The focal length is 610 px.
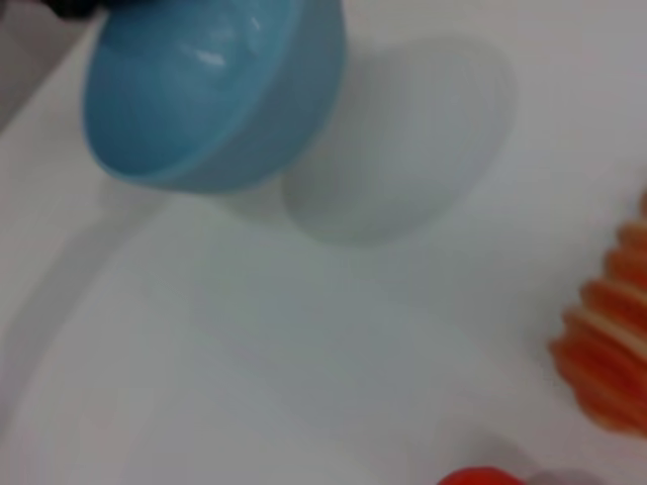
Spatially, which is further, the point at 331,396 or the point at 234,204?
the point at 234,204

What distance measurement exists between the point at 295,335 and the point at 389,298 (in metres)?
0.057

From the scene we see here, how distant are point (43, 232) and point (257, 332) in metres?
0.271

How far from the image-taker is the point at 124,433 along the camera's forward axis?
1.176 feet

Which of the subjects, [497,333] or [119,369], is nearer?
[497,333]

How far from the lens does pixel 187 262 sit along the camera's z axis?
0.415m

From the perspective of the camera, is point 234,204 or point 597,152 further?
point 234,204

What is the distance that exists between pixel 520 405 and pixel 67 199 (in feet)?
1.389

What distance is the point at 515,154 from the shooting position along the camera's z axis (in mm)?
330

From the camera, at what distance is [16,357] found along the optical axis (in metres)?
0.445

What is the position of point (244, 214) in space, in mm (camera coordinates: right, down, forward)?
(-58, -20, 413)

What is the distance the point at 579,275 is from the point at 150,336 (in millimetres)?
258

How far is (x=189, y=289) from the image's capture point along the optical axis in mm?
398

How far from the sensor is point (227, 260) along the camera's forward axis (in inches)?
15.62

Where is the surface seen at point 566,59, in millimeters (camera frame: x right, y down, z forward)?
(132, -103, 345)

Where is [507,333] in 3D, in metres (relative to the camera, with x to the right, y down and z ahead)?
(0.081, 0.041, 0.279)

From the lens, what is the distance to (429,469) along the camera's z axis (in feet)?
0.866

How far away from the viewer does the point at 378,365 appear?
0.991 feet

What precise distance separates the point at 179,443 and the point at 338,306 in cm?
11.4

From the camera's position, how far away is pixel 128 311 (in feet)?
1.362

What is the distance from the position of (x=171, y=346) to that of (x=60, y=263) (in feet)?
0.542
